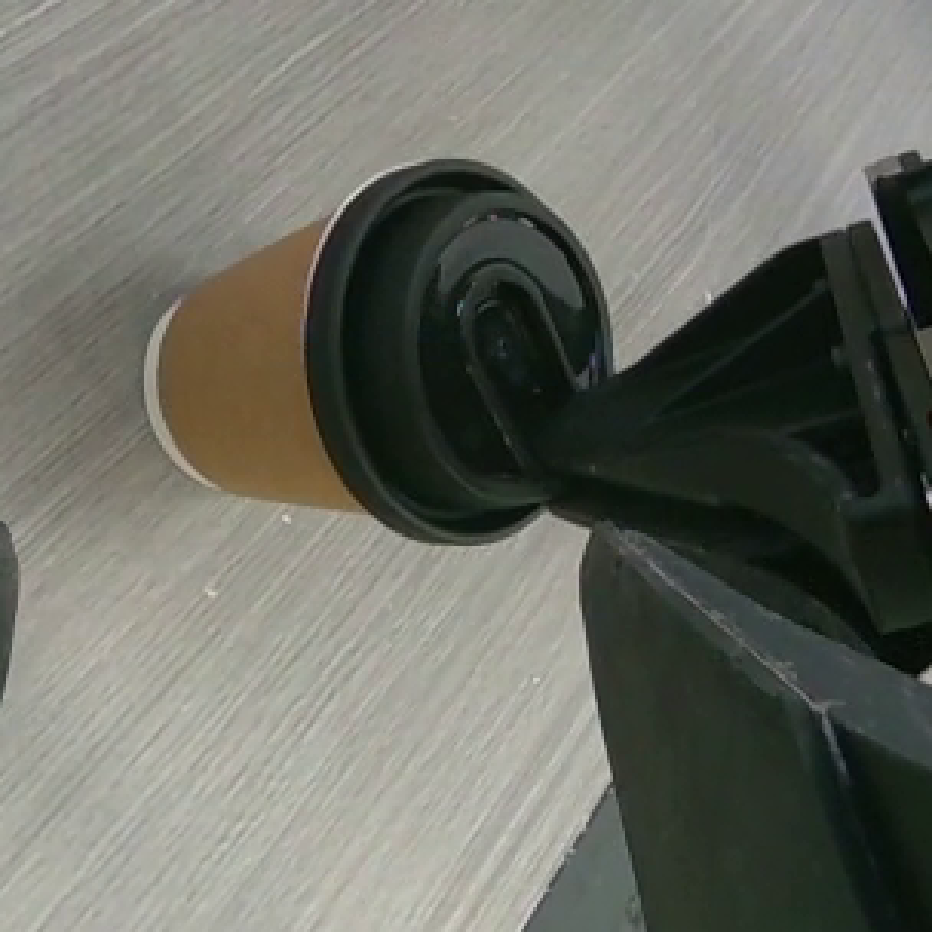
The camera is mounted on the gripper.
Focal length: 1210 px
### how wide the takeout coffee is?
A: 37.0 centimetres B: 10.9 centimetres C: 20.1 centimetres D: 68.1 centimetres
B

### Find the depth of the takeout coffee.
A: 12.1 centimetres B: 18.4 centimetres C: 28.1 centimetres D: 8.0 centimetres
C

